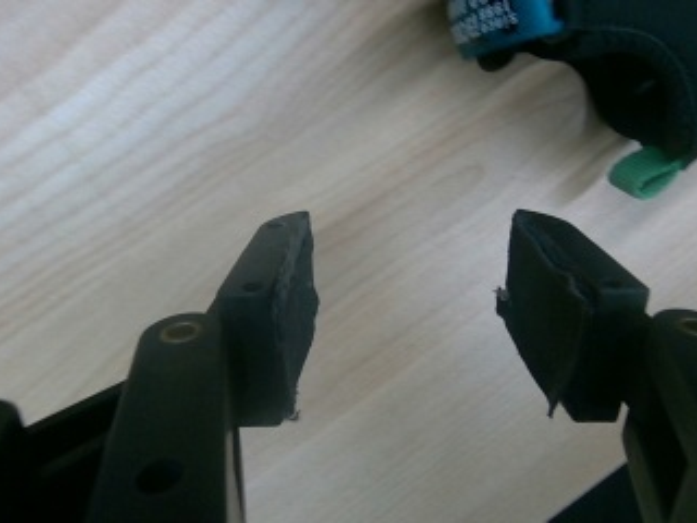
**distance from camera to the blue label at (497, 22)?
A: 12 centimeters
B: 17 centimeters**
A

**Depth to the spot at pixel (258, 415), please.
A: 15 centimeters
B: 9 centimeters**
B

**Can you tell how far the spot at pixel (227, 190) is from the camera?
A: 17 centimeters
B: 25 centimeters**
A

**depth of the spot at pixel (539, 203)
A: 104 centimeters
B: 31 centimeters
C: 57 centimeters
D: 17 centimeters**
D

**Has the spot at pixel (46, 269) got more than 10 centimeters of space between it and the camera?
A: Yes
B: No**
A

